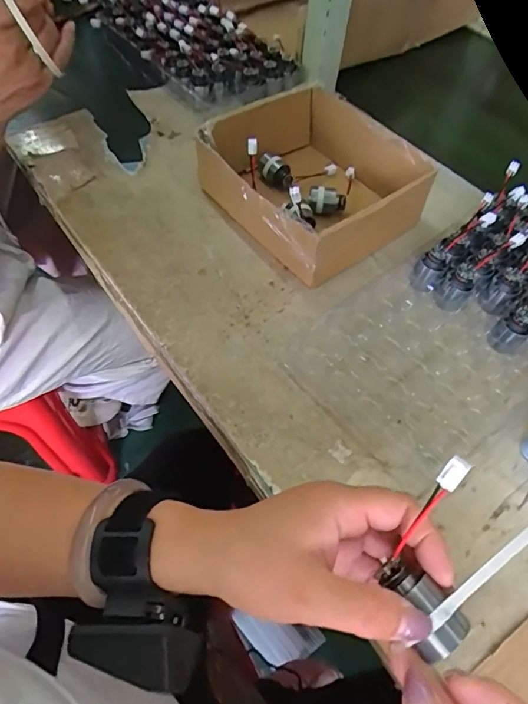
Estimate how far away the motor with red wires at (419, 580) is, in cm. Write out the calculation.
Edge pixels: (448, 461), (445, 658)
Actual size: about 9.1 cm
Size in the image = sqrt((448 - 445)^2 + (658 - 461)^2) = 197 px
Focal length: about 460 px
Distance from the camera = focal length * actual size / size in the image = 460 * 9.1 / 197 = 21.2 cm
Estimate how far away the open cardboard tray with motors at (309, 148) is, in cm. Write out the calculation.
Edge pixels: (233, 111), (386, 245)
Actual size: about 22.7 cm
Size in the image = sqrt((386 - 233)^2 + (245 - 111)^2) = 203 px
Distance from the camera = focal length * actual size / size in the image = 460 * 22.7 / 203 = 51.4 cm
